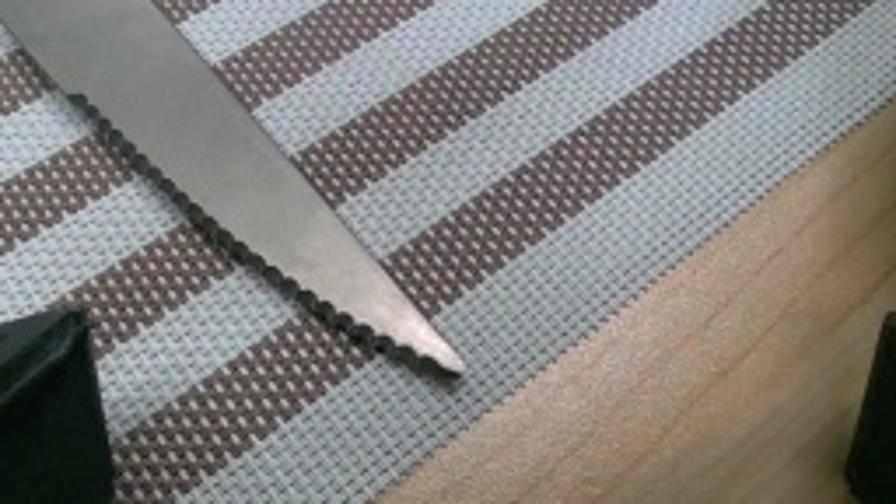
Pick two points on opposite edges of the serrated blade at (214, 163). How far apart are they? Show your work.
Actual span ~ 1.6 cm
Edge pixels: (183, 192), (258, 124)
Apparent span = sqrt((258 - 183)**2 + (192 - 124)**2) = 101 px
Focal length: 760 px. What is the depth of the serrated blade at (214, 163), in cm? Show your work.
Depth = focal length * actual span / apparent span = 760 * 1.6 / 101 = 12.0 cm
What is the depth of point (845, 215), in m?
0.11
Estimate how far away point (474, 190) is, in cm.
11.2
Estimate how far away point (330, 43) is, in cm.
12.3
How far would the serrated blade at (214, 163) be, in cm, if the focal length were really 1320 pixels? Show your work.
Depth = focal length * actual span / apparent span = 1320 * 1.6 / 101 = 20.9 cm
